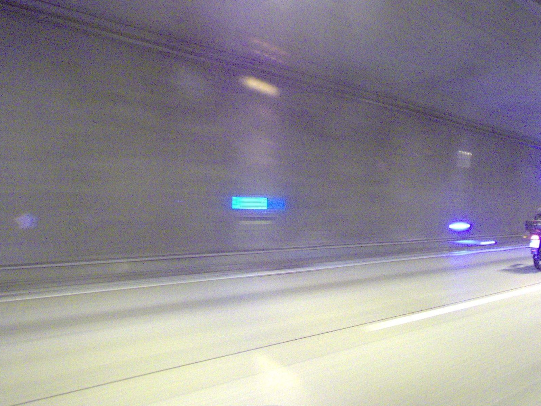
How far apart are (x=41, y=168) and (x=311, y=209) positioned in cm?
690

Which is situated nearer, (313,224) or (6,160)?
(6,160)

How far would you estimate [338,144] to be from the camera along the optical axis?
10.7 meters

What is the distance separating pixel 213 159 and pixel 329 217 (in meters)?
4.23

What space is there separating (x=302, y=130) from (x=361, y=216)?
12.0 ft

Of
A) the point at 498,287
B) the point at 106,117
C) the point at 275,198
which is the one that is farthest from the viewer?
the point at 275,198

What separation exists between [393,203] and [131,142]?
9.06 meters

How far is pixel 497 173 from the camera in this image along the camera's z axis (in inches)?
636

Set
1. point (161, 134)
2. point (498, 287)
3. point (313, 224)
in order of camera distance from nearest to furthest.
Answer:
point (498, 287)
point (161, 134)
point (313, 224)

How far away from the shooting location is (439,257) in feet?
32.1

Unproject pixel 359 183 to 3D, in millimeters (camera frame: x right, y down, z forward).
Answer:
(3012, -619, 11223)

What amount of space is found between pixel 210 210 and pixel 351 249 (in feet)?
15.0

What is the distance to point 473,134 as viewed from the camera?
588 inches

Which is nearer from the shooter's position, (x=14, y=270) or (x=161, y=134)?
(x=14, y=270)

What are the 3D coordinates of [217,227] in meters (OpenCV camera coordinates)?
(-1.37, 0.60, 8.63)

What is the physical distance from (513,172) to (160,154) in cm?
1785

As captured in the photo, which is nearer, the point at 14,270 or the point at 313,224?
the point at 14,270

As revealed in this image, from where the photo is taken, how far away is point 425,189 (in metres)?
13.2

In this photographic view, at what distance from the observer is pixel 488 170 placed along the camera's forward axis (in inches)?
619

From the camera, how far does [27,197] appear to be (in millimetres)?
6544

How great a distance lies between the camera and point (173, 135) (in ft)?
26.1

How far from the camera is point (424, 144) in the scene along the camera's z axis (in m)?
13.0

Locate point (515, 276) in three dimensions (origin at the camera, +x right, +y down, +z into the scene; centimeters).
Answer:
(548, 158, 739)
